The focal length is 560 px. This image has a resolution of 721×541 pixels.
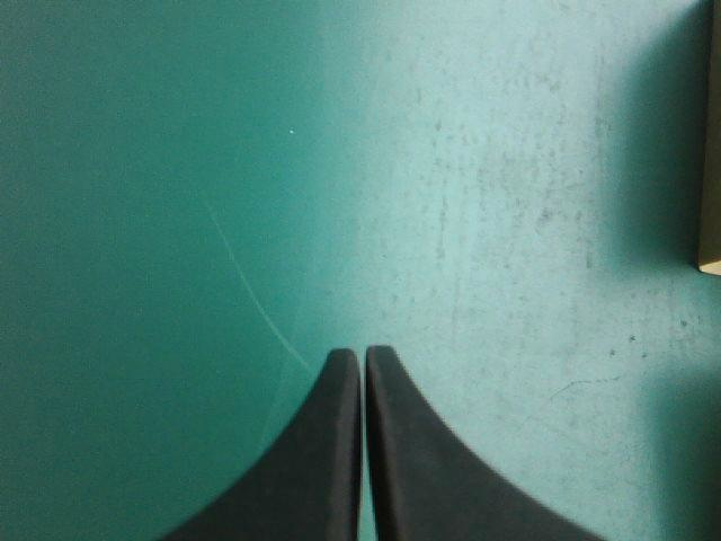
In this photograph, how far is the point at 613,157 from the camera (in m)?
0.308

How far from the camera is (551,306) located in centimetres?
29.0

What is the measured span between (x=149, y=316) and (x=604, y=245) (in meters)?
0.238

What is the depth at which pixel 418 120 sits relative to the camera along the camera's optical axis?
307 millimetres

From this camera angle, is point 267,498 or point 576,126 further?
point 576,126

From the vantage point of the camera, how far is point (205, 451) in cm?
26.9

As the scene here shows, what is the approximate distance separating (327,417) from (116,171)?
24.7 cm

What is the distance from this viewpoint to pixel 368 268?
289mm

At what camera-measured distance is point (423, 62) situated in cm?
31.3

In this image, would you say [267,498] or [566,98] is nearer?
[267,498]

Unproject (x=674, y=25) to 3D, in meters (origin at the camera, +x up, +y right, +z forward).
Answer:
(0.126, 0.184, 0.325)

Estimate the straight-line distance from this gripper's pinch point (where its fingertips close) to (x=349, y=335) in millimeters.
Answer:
163

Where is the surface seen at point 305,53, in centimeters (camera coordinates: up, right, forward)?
(10.5, -2.8, 31.1)

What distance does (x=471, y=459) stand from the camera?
7.6cm

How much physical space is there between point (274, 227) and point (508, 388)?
0.145 metres

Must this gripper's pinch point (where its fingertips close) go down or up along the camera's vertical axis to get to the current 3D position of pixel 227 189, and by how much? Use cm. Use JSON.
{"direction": "up", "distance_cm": 5.9}

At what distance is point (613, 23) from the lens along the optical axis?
1.062ft

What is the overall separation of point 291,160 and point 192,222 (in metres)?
0.061

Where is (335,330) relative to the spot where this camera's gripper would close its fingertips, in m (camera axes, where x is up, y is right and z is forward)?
(-0.013, -0.012, 0.162)

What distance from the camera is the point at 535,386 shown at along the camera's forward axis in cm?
28.2

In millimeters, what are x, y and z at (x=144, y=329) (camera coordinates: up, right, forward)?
(-43, -105, 278)

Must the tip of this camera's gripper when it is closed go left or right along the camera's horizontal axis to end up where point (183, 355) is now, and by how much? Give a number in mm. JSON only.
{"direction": "left", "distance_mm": 87}

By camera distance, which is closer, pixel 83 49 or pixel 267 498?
pixel 267 498

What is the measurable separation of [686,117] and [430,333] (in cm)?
18.9

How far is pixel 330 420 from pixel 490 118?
25.4 cm
